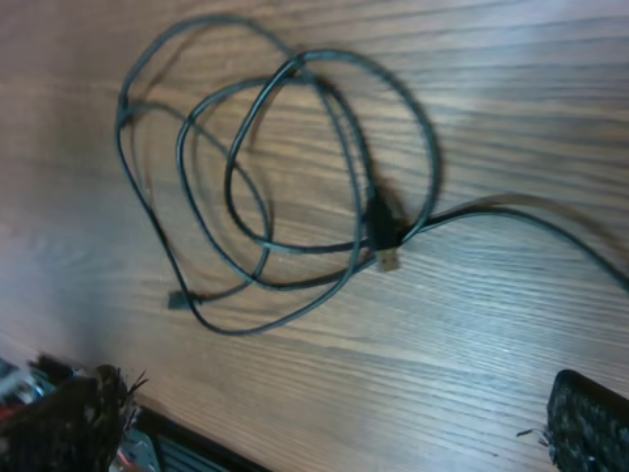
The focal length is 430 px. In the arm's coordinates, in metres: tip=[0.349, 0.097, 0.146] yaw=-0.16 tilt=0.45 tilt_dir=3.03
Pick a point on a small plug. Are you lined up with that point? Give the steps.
Small plug: pixel (381, 224)
Going straight down, the gripper lands at: (475, 186)
Offset right in the picture ≈ -0.045 m
Offset up in the picture ≈ -0.025 m
Picture right, in the arm's axes = (cos(yaw), sin(yaw)) = (cos(-0.16), sin(-0.16)) = (0.987, -0.159)
Picture up, in the arm's axes = (-sin(yaw), cos(yaw)) = (0.159, 0.987)
Move = offset right × picture right + offset up × picture up = -0.045 × (0.987, -0.159) + (-0.025) × (0.159, 0.987) = (-0.048, -0.018) m
Target = tip + move = (0.349, 0.097) + (-0.048, -0.018) = (0.301, 0.079) m
Length of the move = √((-0.048)² + (-0.018)²) = 0.051 m
Lined up (within 0.02 m)? 0.051 ≥ 0.02, so no
